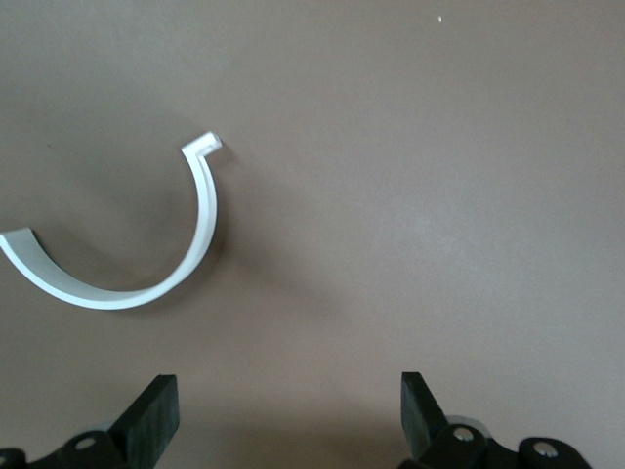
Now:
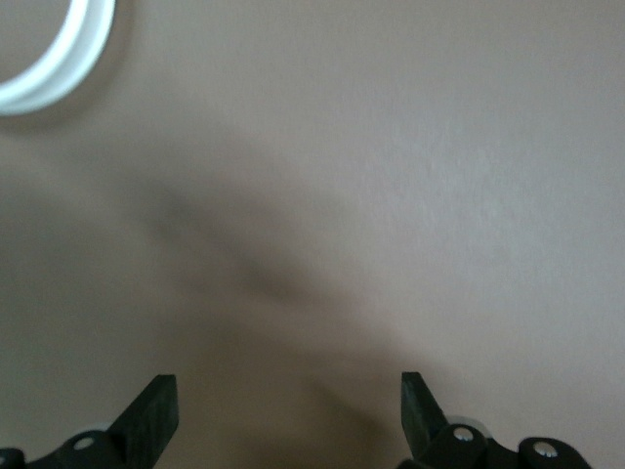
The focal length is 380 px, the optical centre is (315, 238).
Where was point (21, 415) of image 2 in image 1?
out of view
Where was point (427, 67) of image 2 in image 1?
[439, 282]
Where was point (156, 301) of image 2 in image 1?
[231, 439]
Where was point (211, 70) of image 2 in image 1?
[285, 278]
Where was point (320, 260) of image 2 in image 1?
[358, 410]
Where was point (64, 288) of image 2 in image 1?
hidden
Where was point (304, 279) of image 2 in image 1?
[345, 424]
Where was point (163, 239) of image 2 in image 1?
[240, 394]
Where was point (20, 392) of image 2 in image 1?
out of view
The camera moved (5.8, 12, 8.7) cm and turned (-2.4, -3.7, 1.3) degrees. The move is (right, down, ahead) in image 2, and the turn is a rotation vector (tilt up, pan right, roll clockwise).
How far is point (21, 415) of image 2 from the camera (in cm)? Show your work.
Same point in image 1: out of view, so can't triangulate
Depth ≈ 27.0 cm
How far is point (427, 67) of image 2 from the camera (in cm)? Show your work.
Same point in image 1: (439, 282)
Lens distortion: small
Corrected for the turn = (439, 282) rotated by (2.4, 3.7, -1.3) degrees = (467, 264)
Shift in y = 264 − 67 = 197 px
Pixels from centre = 264 − 238 = 26 px
Depth = (focal length × move down − pixels from centre × move ahead) ÷ shift = (380 × 12 − 26 × 8.7) ÷ 197 = (4560 − 226.2) ÷ 197 = 4333.8 ÷ 197 = 22.0 cm
